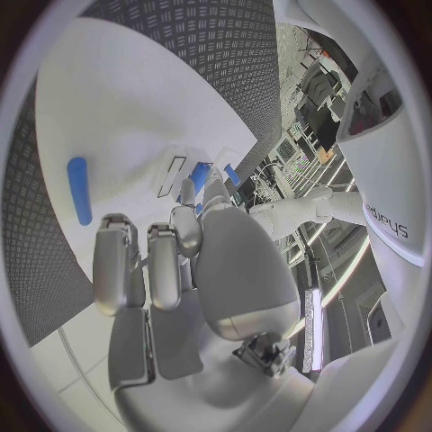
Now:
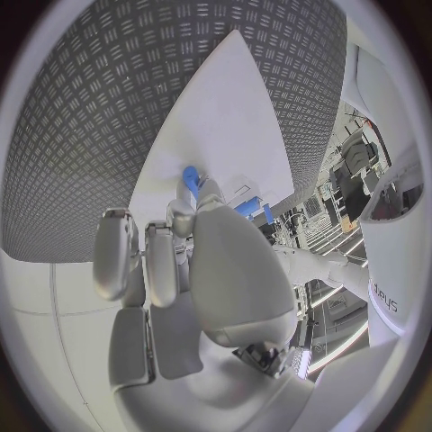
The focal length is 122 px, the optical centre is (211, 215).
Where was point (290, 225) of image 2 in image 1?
[266, 176]
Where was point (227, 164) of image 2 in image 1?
[146, 147]
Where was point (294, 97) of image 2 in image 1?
[197, 26]
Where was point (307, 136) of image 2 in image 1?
[243, 69]
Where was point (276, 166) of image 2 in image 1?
[216, 119]
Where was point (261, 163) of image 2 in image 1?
[192, 124]
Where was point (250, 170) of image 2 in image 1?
[182, 139]
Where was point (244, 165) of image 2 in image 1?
[170, 137]
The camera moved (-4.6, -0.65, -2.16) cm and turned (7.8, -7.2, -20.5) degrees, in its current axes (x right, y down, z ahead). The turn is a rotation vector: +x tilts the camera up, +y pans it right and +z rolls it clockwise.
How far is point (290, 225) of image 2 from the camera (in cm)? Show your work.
Same point in image 1: (266, 176)
Lens distortion: too large to triangulate
Depth by eye ≈ 70.8 cm
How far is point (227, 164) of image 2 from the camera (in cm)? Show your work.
Same point in image 1: (146, 147)
Lens distortion: too large to triangulate
Depth by eye ≈ 13.1 cm
